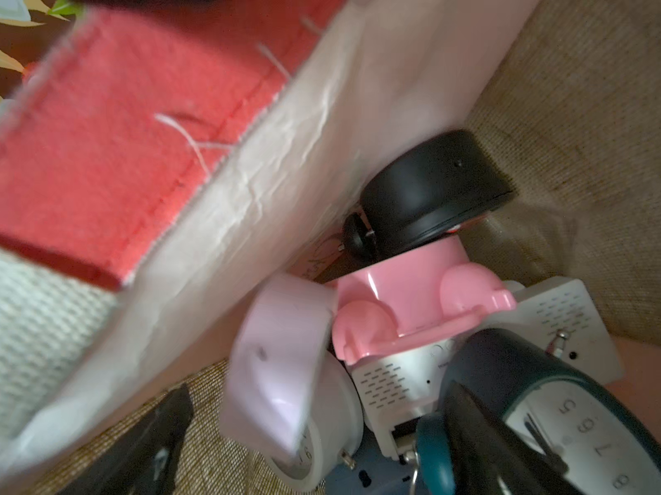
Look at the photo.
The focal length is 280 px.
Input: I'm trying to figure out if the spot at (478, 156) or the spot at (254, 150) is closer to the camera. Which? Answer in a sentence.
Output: That would be the spot at (254, 150).
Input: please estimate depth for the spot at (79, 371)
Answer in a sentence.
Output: I'd estimate 6.4 centimeters.
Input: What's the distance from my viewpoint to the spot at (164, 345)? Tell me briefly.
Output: Around 8.6 centimeters.
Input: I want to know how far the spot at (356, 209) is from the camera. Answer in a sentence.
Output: It's 20.6 centimeters away.
